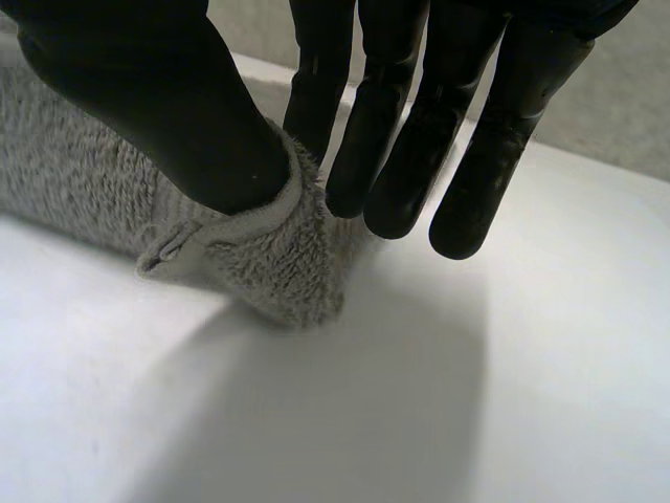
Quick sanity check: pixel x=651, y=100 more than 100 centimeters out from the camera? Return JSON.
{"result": false}

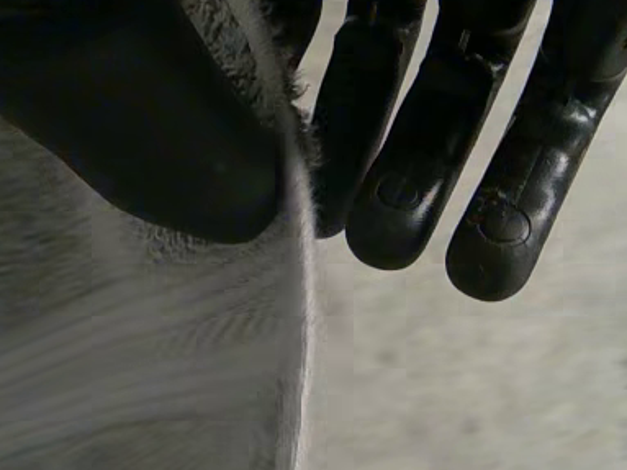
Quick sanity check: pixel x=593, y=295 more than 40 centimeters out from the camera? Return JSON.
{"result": true}

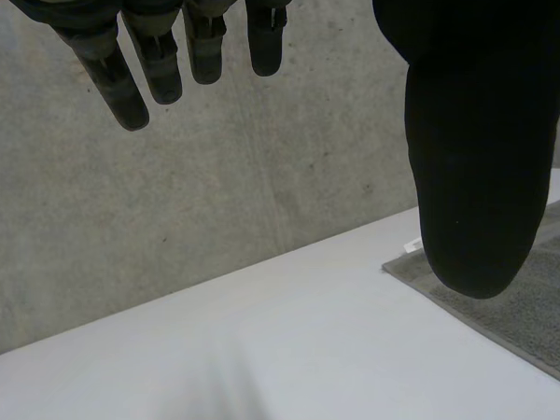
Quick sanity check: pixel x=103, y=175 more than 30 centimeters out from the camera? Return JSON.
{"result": true}

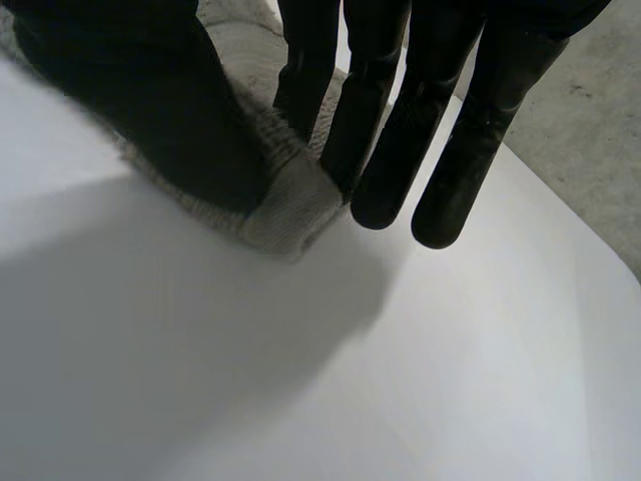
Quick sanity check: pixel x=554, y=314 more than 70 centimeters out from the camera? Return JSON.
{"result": false}

